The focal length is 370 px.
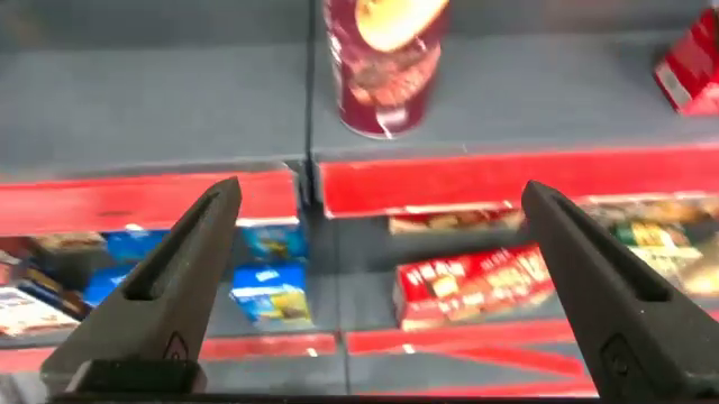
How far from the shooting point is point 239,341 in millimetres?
574

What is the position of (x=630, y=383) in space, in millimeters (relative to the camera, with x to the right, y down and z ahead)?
(55, 37, 74)

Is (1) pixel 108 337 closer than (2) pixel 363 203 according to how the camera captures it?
Yes

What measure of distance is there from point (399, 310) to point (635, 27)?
440 mm

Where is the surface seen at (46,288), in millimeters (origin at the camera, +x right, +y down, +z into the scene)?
(-434, 123, 507)

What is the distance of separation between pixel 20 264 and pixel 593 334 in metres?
0.641

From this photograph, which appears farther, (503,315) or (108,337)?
(503,315)

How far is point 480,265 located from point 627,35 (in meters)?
0.317

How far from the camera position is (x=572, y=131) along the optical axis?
26.3 cm

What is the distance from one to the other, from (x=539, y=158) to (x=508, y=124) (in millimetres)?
35

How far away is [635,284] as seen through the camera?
0.082m

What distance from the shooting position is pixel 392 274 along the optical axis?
0.638 meters

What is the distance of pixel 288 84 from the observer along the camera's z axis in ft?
0.982

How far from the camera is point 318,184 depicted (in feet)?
0.855

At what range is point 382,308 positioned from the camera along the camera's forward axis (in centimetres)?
60.6

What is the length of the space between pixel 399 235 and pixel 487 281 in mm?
204

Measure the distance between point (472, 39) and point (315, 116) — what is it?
16.3 centimetres

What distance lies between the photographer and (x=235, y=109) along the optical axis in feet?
0.935

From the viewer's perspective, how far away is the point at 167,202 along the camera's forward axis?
10.13 inches

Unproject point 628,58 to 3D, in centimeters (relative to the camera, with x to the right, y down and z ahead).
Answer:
(23.0, -12.1, 30.9)

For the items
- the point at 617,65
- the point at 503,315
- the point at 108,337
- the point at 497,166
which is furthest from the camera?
the point at 503,315

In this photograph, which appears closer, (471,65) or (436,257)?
(471,65)

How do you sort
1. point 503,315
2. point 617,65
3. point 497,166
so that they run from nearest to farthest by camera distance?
point 497,166 < point 617,65 < point 503,315
